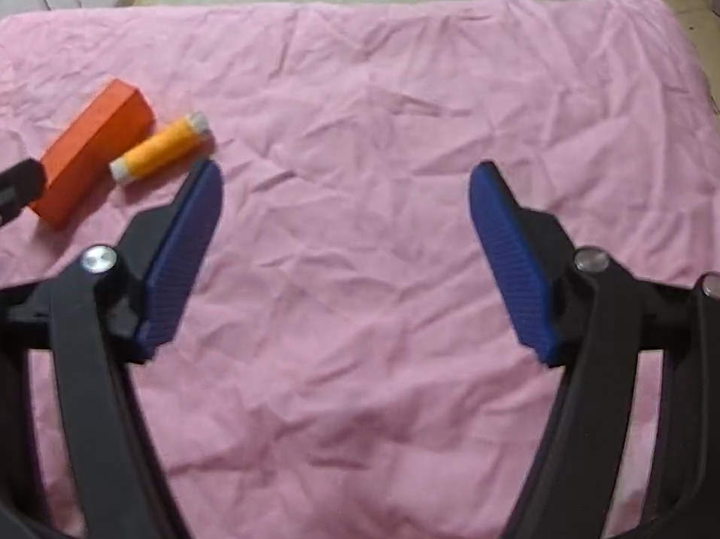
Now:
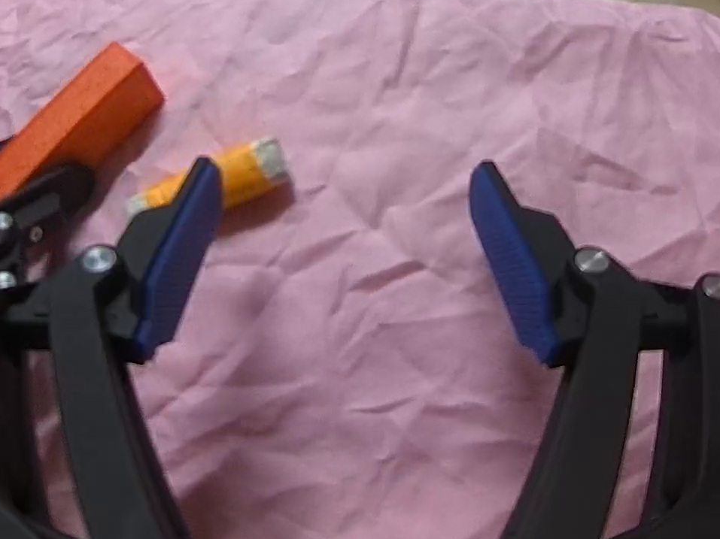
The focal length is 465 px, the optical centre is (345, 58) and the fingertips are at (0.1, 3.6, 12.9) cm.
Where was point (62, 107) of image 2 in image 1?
[83, 124]
